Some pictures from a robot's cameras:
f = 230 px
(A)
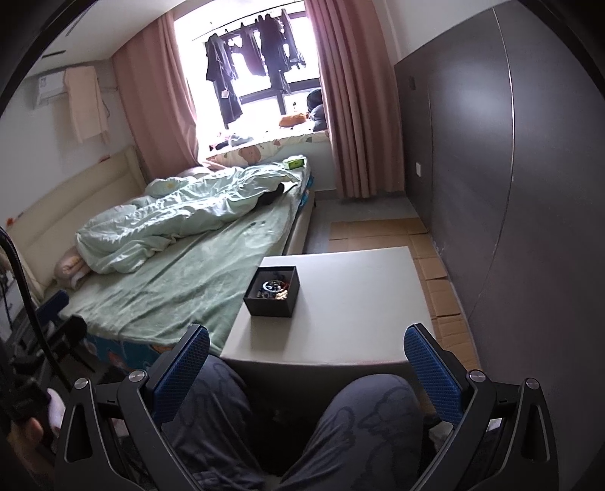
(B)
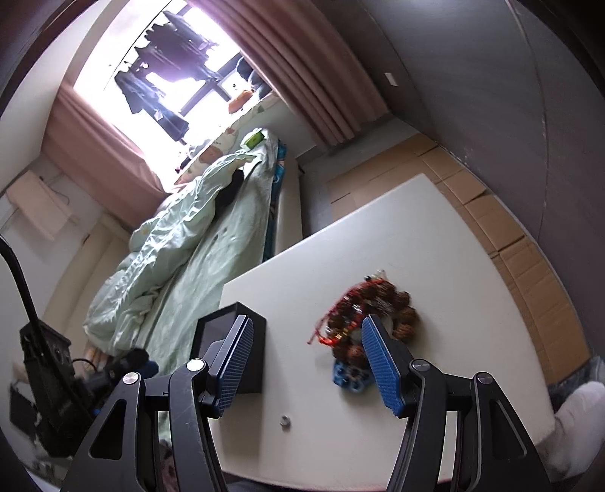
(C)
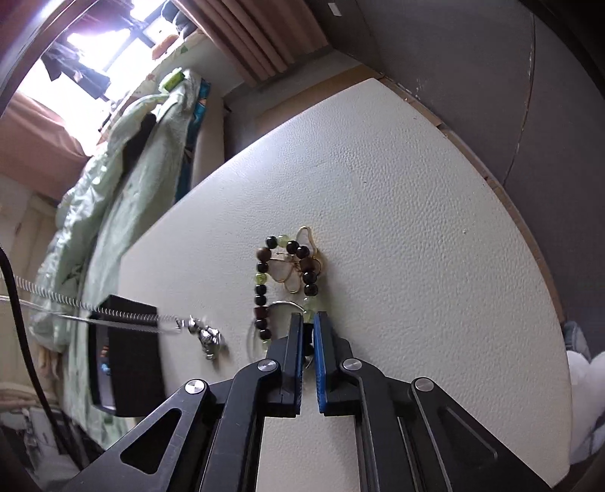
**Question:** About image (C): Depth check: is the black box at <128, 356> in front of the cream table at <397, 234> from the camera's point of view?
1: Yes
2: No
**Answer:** 2: No

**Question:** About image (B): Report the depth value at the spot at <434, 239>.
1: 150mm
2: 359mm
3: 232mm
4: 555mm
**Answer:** 3: 232mm

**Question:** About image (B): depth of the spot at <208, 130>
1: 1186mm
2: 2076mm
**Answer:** 2: 2076mm

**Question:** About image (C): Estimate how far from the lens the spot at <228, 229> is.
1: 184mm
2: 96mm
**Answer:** 1: 184mm

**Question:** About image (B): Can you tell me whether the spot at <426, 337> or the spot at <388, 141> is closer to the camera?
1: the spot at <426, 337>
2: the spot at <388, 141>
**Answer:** 1: the spot at <426, 337>

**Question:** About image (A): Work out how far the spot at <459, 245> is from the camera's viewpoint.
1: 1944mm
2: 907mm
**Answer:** 2: 907mm

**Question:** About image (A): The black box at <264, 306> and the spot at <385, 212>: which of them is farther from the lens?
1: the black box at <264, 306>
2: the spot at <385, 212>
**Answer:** 2: the spot at <385, 212>

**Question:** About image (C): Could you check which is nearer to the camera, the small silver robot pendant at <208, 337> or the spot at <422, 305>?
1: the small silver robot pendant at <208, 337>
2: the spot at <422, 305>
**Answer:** 2: the spot at <422, 305>

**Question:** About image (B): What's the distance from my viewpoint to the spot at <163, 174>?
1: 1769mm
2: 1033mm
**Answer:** 1: 1769mm

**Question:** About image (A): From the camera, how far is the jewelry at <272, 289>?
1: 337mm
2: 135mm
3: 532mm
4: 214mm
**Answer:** 3: 532mm

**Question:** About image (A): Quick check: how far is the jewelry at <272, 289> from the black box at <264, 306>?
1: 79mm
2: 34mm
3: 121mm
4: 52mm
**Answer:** 4: 52mm

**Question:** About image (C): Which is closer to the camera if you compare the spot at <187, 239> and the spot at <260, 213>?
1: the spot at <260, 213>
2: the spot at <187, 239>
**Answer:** 1: the spot at <260, 213>

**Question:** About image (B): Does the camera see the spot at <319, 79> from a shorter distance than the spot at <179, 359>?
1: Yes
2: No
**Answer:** 2: No

